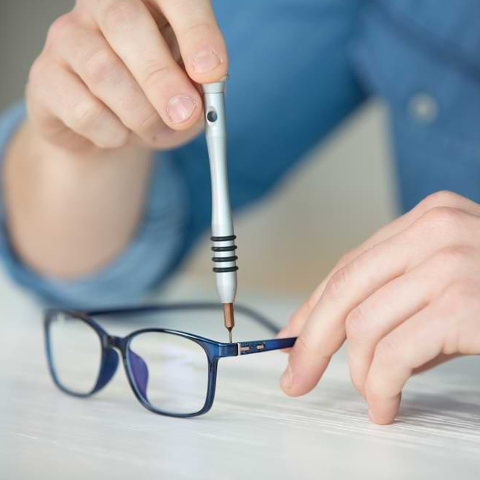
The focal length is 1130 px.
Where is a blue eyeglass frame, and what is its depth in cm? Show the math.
Pixel: (138, 361)
Opposite edges: (48, 350), (294, 344)
Size in the image = sqrt((294 - 48)^2 + (350 - 344)^2) = 246 px
Physical size: about 12.0 cm
Distance from the camera = focal length * physical size / size in the image = 1130 * 12.0 / 246 = 55.1 cm
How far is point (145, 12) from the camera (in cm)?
51.6
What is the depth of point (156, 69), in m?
0.508
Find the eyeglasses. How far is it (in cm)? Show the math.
Pixel: (145, 357)
Opposite edges: (46, 352), (290, 346)
Size in the image = sqrt((290 - 46)^2 + (352 - 346)^2) = 244 px
Physical size: about 12.7 cm
Distance from the camera = focal length * physical size / size in the image = 1130 * 12.7 / 244 = 58.8 cm
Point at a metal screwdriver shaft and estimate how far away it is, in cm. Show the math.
Pixel: (221, 197)
Opposite edges: (212, 83), (230, 340)
Size in the image = sqrt((230 - 212)^2 + (340 - 83)^2) = 258 px
Physical size: about 11.9 cm
Distance from the camera = focal length * physical size / size in the image = 1130 * 11.9 / 258 = 52.1 cm
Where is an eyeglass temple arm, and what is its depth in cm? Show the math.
Pixel: (263, 345)
Opposite edges: (235, 349), (294, 341)
Size in the image = sqrt((294 - 235)^2 + (349 - 341)^2) = 60 px
Physical size: about 2.7 cm
Distance from the camera = focal length * physical size / size in the image = 1130 * 2.7 / 60 = 50.9 cm
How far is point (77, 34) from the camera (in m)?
0.535
